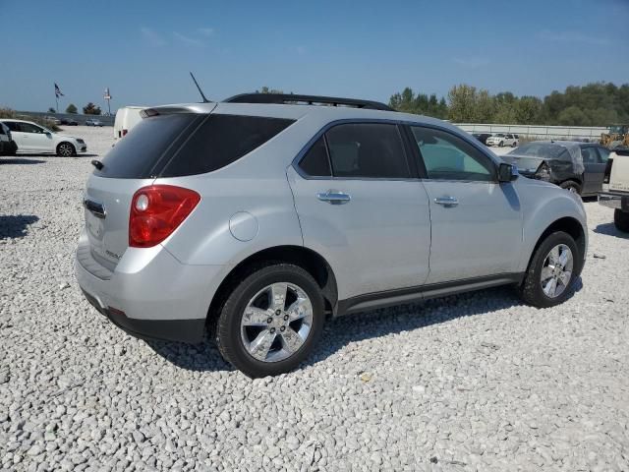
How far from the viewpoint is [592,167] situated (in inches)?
483

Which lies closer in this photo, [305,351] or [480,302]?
[305,351]

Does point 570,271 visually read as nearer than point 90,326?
No

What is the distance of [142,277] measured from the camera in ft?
9.66

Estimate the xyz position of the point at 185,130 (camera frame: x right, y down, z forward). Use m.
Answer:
(-0.81, -0.66, 3.23)

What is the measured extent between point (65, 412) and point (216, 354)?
1.11 meters

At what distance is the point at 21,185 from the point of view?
12.4 m

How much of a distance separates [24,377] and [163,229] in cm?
142

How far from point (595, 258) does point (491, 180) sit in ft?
12.2

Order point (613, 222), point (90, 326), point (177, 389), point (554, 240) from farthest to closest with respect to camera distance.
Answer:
point (613, 222)
point (554, 240)
point (90, 326)
point (177, 389)

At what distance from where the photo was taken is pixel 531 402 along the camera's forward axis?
328 cm

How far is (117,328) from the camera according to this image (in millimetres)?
4094

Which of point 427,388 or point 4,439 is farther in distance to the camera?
point 427,388

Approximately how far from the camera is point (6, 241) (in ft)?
21.9

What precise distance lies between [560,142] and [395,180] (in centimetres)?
1050

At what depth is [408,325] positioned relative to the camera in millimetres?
4465

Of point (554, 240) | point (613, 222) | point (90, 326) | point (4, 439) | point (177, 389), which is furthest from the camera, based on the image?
point (613, 222)

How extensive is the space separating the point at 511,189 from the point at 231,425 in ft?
10.2

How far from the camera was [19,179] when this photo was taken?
13.6 m

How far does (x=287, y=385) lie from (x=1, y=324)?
2.43 meters

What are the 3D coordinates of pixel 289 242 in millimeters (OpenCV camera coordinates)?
(-158, 40, 3258)

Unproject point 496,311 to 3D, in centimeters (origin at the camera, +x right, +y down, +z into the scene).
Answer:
(173, 71, 491)

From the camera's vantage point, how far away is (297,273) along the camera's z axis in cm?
336
